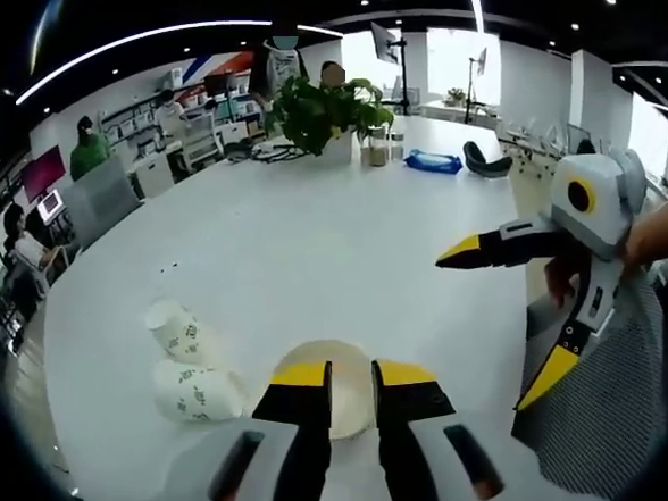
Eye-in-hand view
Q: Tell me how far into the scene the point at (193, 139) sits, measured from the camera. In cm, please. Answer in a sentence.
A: In this image, the depth of the point at (193, 139) is roughly 220.3 centimetres.
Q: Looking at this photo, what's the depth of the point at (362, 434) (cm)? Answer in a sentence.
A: The camera sees the point at (362, 434) at a depth of 18.1 centimetres.
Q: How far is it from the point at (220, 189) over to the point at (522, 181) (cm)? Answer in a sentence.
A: The vector from the point at (220, 189) to the point at (522, 181) has a length of 343.7 centimetres.
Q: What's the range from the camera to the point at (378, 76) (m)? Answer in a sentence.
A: The point at (378, 76) appears at a camera distance of 4.354 metres.
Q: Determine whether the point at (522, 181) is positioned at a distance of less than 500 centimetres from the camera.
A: yep
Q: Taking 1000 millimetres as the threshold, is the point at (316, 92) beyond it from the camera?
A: nope
